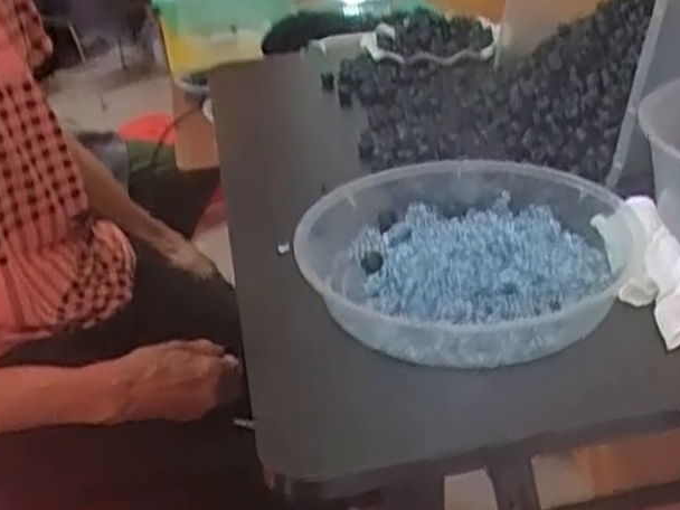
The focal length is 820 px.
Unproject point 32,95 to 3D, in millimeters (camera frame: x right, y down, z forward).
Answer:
(-276, -143, 749)

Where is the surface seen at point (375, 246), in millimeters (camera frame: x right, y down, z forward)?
(26, -6, 612)

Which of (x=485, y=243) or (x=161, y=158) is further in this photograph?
(x=161, y=158)

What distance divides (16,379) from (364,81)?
1.826ft

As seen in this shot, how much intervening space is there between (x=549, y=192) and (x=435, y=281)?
17.9cm

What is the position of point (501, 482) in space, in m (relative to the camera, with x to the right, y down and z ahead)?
(0.112, 0.157, 0.563)

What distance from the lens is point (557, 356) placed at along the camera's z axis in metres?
0.504

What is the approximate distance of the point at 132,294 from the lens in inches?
33.12

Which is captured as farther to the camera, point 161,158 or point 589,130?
point 161,158

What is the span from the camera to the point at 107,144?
1649mm

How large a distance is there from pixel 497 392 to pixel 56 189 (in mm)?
473

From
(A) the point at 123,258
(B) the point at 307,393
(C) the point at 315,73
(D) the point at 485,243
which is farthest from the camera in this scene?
(C) the point at 315,73

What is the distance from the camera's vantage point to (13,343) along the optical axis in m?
0.731

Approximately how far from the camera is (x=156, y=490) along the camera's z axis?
71.7 centimetres

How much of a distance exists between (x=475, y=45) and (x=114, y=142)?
839mm

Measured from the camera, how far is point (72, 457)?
0.697 meters

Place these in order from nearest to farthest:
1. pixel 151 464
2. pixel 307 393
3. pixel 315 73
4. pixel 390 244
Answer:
pixel 307 393 < pixel 390 244 < pixel 151 464 < pixel 315 73

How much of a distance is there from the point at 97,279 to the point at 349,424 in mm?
436

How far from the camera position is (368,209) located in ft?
2.222

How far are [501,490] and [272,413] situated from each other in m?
0.187

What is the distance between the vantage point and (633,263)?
53.7cm

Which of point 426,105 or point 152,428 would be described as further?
point 426,105

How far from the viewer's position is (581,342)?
0.512m
